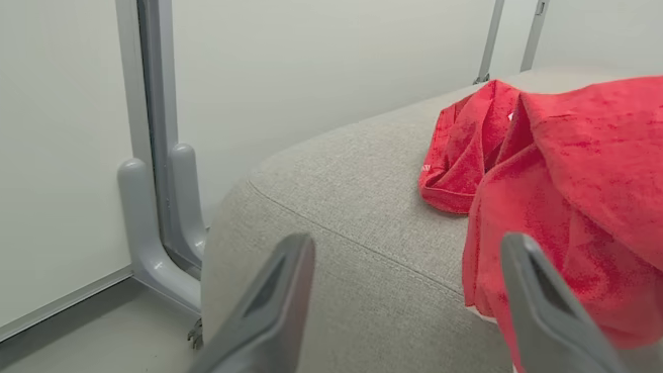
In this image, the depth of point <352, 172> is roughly 0.468m.
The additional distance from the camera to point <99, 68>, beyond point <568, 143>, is 0.451m.
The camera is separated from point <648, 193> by 0.159m.
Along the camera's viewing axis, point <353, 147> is 0.520m out.
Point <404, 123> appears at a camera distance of 0.589m.
